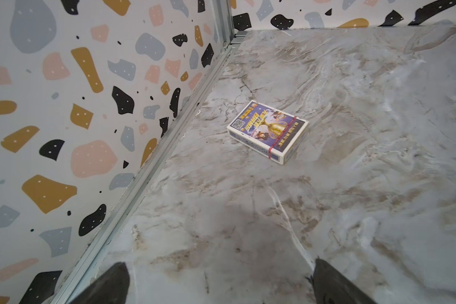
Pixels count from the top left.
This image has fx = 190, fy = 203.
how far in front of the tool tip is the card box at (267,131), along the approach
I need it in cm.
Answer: About 16.6 centimeters
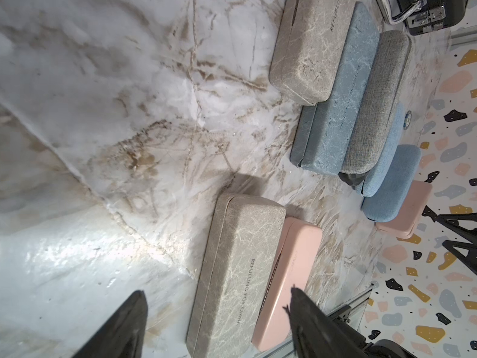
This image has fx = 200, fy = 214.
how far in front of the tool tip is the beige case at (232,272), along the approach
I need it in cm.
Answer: About 6.2 centimeters
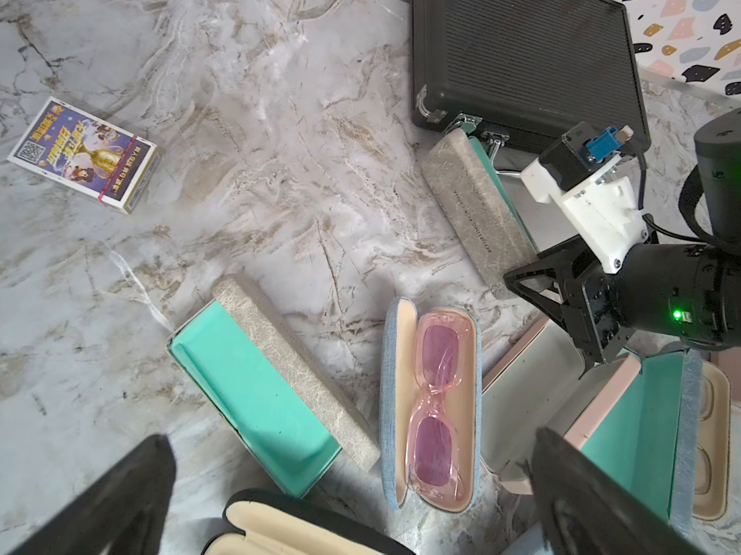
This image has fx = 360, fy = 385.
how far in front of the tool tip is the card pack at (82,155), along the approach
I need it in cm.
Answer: About 23.2 centimeters
